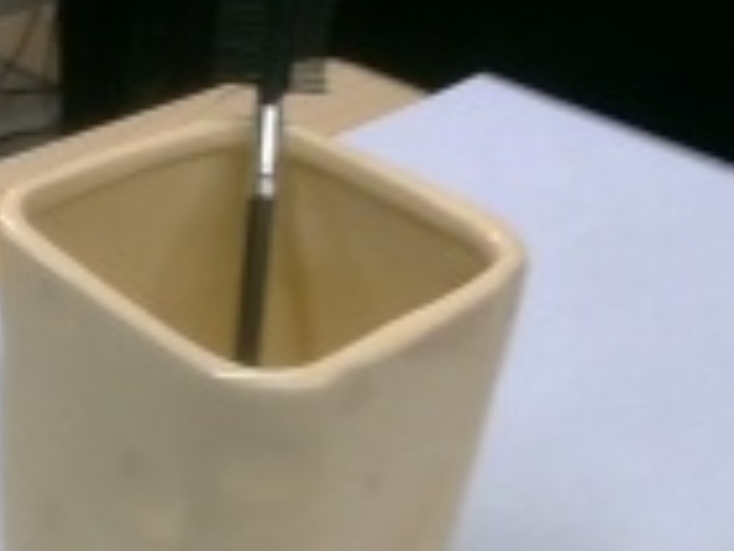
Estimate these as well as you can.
Q: Is it the point at (500, 490) or the cup at (249, 448) that's closer to the camera?
A: The cup at (249, 448).
Q: please estimate depth for the point at (7, 338)
Give it in inches. No need to be exact. Write numbers in words.
A: Eight inches.
Q: Does the camera see the point at (731, 275) from a shorter distance than the point at (133, 270)?
A: No.
Q: the depth at the point at (595, 170)? Give it in inches. No need to be exact. Write numbers in words.
A: Twenty-one inches.
Q: Please determine how far apart the point at (731, 275) and the cup at (249, 448) are. Give it in inches. No need to be exact. Write numbers in words.
A: Thirteen inches.
